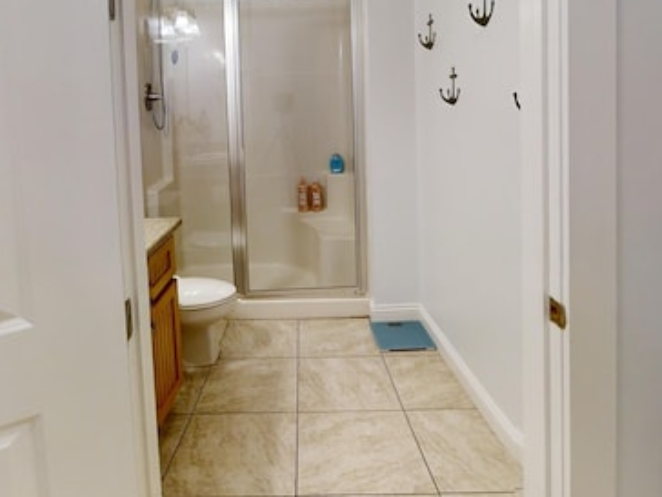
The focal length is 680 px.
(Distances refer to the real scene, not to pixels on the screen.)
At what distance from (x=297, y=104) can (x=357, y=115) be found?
1.46 ft

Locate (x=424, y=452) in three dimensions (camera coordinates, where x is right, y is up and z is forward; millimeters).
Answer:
(338, -741, 2500)

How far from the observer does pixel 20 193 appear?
965 millimetres

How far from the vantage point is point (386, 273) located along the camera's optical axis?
162 inches

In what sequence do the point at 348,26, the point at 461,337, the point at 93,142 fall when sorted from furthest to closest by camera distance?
the point at 348,26 > the point at 461,337 > the point at 93,142

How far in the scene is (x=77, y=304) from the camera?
1.05 meters

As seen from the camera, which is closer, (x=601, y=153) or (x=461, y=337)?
(x=601, y=153)

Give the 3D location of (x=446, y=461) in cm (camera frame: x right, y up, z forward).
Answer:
(40, -75, 243)

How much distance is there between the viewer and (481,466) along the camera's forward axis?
2.38 m

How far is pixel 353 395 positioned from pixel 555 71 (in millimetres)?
2167

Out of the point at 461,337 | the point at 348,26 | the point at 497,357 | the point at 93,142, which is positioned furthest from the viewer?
the point at 348,26

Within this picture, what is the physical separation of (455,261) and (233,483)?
149cm

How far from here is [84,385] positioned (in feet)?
3.53

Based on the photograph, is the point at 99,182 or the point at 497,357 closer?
the point at 99,182

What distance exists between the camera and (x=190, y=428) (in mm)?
2719

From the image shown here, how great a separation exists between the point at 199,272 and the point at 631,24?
3.90 meters

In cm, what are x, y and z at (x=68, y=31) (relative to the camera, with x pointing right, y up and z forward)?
(-39, 32, 99)

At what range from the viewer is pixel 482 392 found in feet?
9.20

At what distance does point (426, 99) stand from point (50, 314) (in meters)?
2.99

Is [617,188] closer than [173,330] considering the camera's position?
Yes

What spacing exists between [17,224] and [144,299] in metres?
0.40

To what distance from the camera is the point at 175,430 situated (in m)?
2.70

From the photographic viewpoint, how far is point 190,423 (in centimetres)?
277
